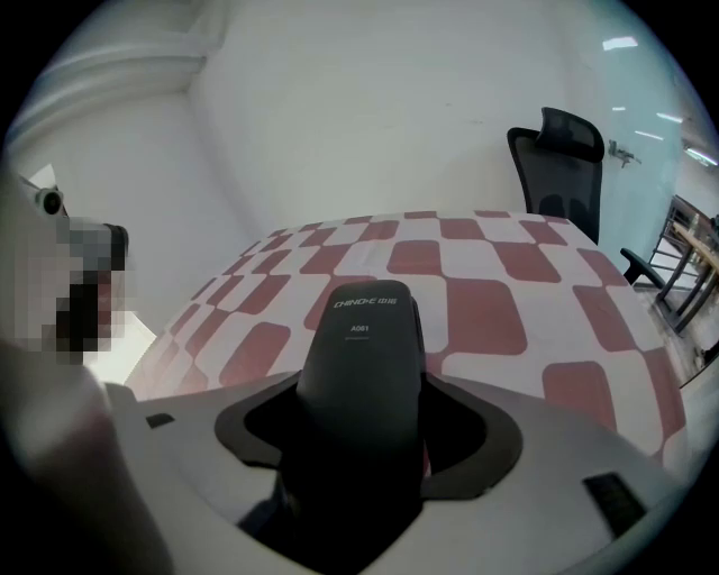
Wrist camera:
Input: The surface at (x=396, y=228) vs the black telephone at pixel (x=361, y=325): is the first one nearer the camera? Return a boolean.
Output: False
Input: Between the surface at (x=373, y=173) and the surface at (x=462, y=370), which is at greater depth?
Output: The surface at (x=373, y=173).
Input: Depth estimate for the surface at (x=396, y=329), please. Measure in mm.
Output: 91 mm.
